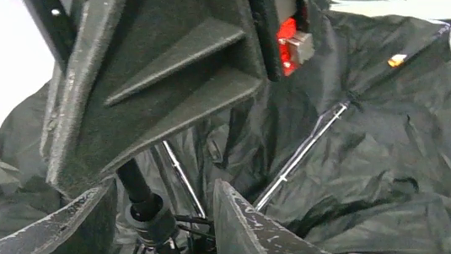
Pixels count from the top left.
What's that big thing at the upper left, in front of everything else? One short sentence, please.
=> It's a black, ribbed part that looks like molded plastic.
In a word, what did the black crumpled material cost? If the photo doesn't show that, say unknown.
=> Unknown
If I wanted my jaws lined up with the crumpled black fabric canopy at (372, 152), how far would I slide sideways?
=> In the left-right direction, the crumpled black fabric canopy at (372, 152) is displaced from the claw by 15.9 cm to the right.
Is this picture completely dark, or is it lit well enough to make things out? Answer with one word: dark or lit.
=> Lit
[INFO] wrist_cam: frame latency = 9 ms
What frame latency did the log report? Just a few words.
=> 9 ms
